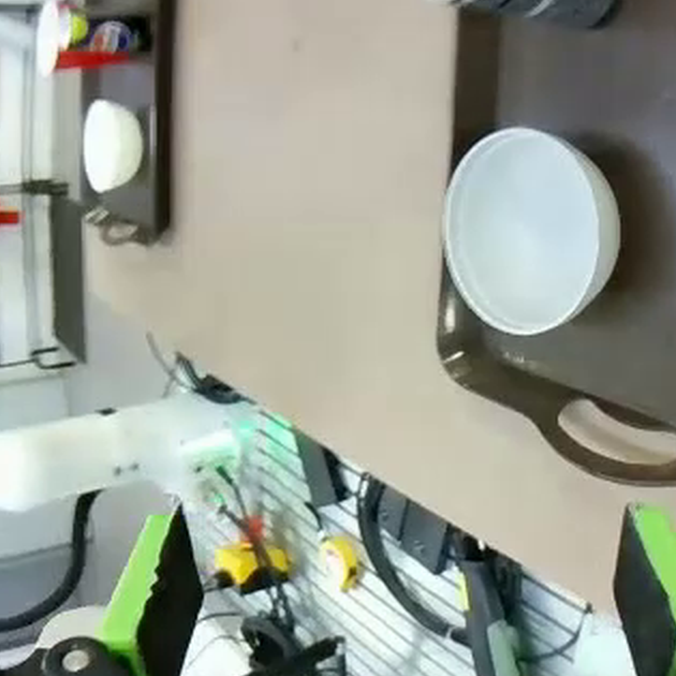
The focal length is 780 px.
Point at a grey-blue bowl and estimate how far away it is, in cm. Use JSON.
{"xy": [531, 232], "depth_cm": 43.9}
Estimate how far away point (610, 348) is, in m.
0.45
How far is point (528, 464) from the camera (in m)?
0.51
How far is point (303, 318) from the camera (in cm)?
70.5
